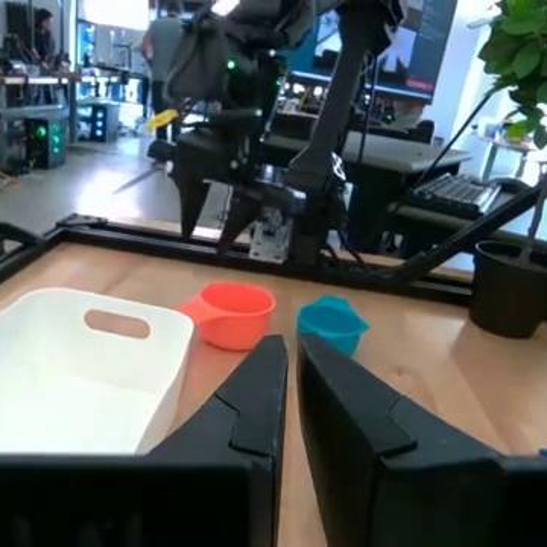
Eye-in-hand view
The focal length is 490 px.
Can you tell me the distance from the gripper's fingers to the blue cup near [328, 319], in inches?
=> Close to 17.0 inches.
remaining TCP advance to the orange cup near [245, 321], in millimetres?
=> Approx. 352 millimetres.
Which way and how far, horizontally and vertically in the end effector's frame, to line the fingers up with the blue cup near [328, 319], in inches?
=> In the gripper frame, pointing the fingers straight at the blue cup near [328, 319] calls for a shift of 3.1 inches to the right and 6.7 inches down.
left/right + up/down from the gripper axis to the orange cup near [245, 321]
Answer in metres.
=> Shift 0.011 metres to the left and 0.153 metres down.
